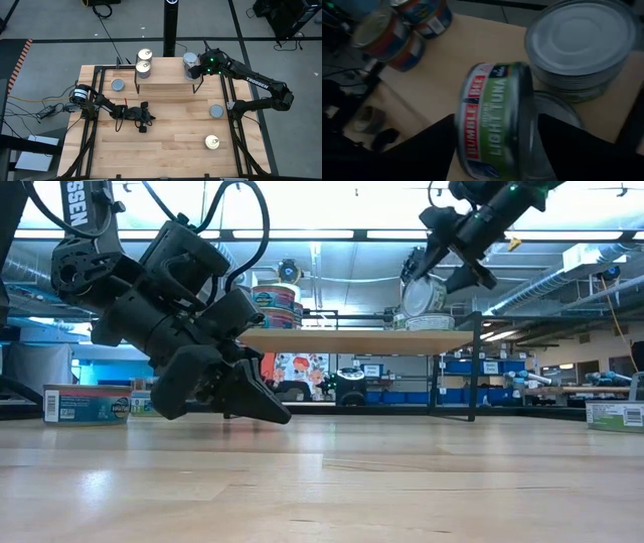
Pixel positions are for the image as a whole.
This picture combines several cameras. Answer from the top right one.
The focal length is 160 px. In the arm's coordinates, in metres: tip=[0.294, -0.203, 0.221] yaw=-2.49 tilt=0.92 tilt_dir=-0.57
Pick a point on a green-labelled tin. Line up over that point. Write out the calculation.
Green-labelled tin: at (493, 120)
Going straight down, the gripper lands at: (499, 119)
Offset right in the image ≈ 0.005 m, after correcting for the viewing angle (in raw pixels, the point is left of the landing spot)
Offset up in the image ≈ -0.009 m
Image right, in the arm's axes = (cos(yaw), sin(yaw)) = (cos(-2.49), sin(-2.49)) = (-0.795, -0.606)
Image up, in the arm's axes = (-sin(yaw), cos(yaw)) = (0.606, -0.795)
Move = offset right * image right + offset up * image up = 0.005 * (-0.795, -0.606) + (-0.009) * (0.606, -0.795) = (-0.009, 0.004) m
Goal = tip + move = (0.294, -0.203) + (-0.009, 0.004) = (0.285, -0.199) m
Distance to move = sqrt((-0.009)^2 + 0.004^2) = 0.010 m
Already lined up (within 0.02 m)? 0.010 < 0.02, so yes
